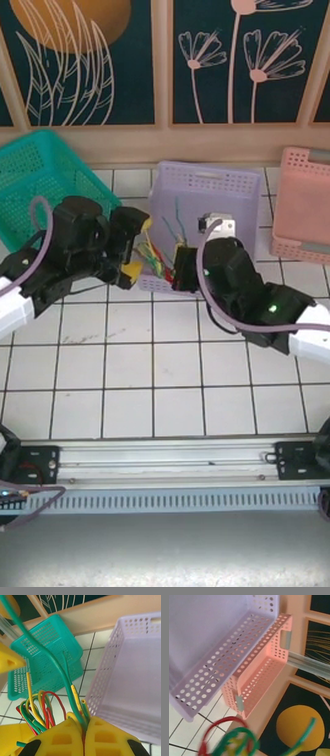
Prompt: Judging by depth only, is the spot at pixel (175, 739) nearer to the viewer than the lavender basket at (178, 630)? Answer in JSON.
Response: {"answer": false}

Prompt: Guess how far the spot at pixel (182, 622) is from the lens. Give it in cm. Answer in JSON.
Response: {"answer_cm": 33.4}

Prompt: Give the depth of the spot at pixel (274, 605) relative to the camera. Give it in cm. Answer in JSON.
Response: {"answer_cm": 46.3}

Prompt: How far does the camera sit from the spot at pixel (283, 623) in cm? Answer in JSON.
Response: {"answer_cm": 54.4}

Prompt: Between the lavender basket at (178, 630) and the spot at pixel (283, 623), how far is it in cm? Answer in JSON.
Response: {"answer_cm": 31.0}

Prompt: What's the range from the camera to the spot at pixel (172, 745) in cm? Answer in JSON.
Response: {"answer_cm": 44.6}

Prompt: Give the 3D distance separating the spot at pixel (265, 604) and the spot at pixel (172, 745). Give it in cm. Answer in JSON.
Response: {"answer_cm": 41.3}

Prompt: Find the distance between the spot at pixel (265, 604) and the camera. Give it in cm. Answer in JSON.
Response: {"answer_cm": 47.2}

